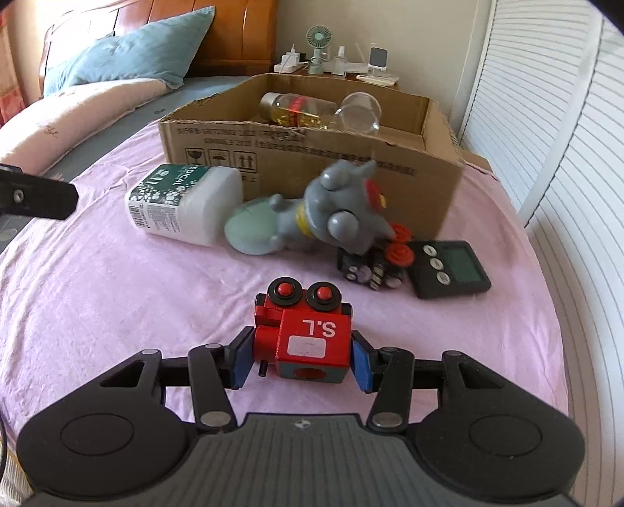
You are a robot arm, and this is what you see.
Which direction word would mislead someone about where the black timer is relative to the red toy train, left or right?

left

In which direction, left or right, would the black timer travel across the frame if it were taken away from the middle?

right

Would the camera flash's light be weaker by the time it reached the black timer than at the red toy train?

yes

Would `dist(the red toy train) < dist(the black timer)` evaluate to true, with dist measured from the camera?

yes

